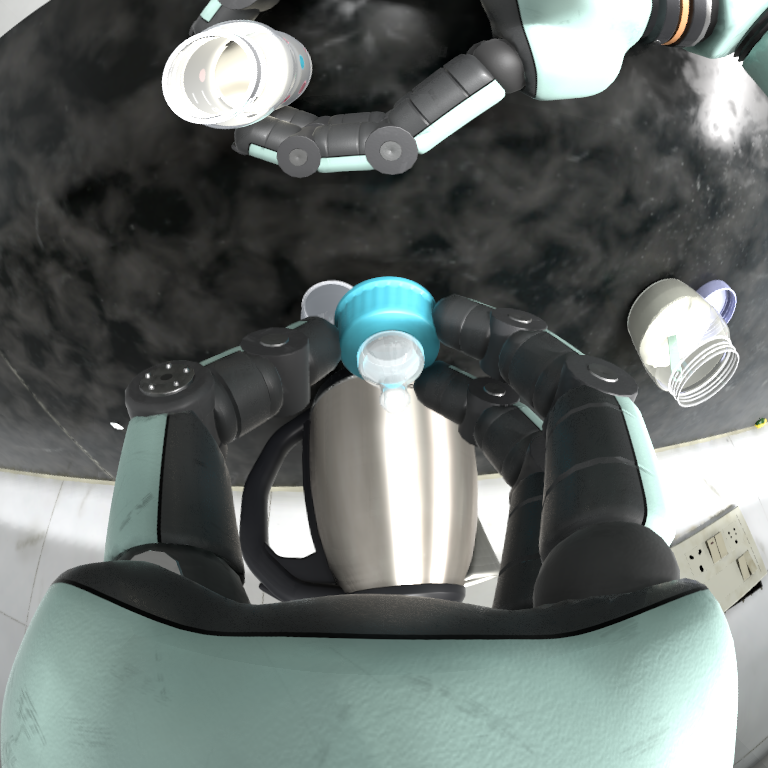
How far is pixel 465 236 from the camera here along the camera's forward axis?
0.816 ft

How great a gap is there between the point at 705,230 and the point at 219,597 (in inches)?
16.07

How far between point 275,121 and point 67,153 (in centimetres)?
18.6

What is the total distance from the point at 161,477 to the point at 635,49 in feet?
1.07

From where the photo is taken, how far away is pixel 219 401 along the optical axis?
0.319ft

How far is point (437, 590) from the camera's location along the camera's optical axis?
223 millimetres

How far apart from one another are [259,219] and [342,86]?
0.348ft

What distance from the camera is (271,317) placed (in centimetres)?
29.3

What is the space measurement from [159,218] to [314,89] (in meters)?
0.14

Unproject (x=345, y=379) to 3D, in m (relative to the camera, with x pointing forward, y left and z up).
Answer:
(0.316, 0.033, 0.004)

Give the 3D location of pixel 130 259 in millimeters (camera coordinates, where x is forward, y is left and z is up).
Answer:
(235, 202, 99)

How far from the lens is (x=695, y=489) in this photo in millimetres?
475

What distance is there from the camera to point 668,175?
198 millimetres

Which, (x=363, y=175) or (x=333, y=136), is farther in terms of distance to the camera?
(x=363, y=175)

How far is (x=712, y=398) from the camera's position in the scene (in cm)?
43.5

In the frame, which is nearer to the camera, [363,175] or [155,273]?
[363,175]

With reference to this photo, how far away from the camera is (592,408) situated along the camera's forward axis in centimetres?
7.4

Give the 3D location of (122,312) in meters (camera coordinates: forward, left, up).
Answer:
(0.271, 0.235, 0.064)

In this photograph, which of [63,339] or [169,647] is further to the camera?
[63,339]

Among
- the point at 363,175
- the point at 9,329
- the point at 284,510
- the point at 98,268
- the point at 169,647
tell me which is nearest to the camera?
the point at 169,647

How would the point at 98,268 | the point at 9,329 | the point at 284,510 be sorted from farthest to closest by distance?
the point at 284,510, the point at 9,329, the point at 98,268

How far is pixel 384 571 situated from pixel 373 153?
24.2 cm

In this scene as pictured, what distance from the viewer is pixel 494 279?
27.8 centimetres
